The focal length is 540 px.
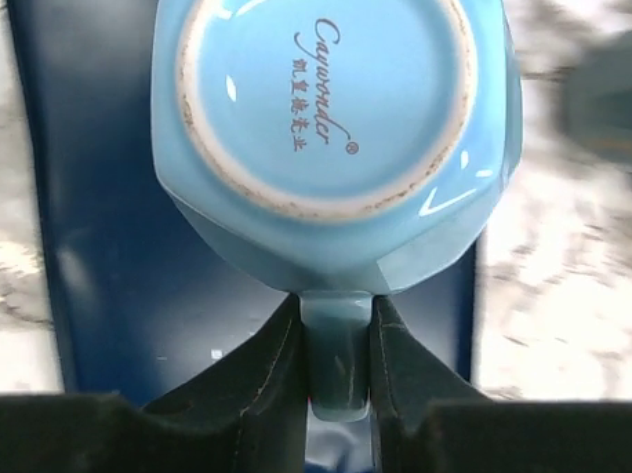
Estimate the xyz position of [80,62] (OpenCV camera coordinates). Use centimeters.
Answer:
(-9.7, -7.2, 23.1)

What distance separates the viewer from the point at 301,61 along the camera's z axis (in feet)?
0.295

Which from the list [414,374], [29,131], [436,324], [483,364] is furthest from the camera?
[483,364]

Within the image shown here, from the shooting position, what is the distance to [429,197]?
9.1 cm

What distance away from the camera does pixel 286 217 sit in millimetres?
92

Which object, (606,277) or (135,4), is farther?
(606,277)

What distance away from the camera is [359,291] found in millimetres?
109

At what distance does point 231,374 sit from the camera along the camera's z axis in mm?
90

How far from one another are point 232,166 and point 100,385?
0.205 metres

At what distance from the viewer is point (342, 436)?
1.000 feet

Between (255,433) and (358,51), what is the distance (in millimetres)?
62

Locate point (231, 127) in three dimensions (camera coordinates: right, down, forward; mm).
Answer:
(-14, -18, 90)

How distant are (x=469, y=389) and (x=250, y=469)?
0.036m

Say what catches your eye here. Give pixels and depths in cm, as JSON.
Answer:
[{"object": "light blue mug", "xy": [333, 77], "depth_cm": 9.0}]

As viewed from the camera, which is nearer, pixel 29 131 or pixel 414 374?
pixel 414 374

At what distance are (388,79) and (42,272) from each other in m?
0.207

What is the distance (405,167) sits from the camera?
0.089 metres

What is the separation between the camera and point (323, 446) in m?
0.302
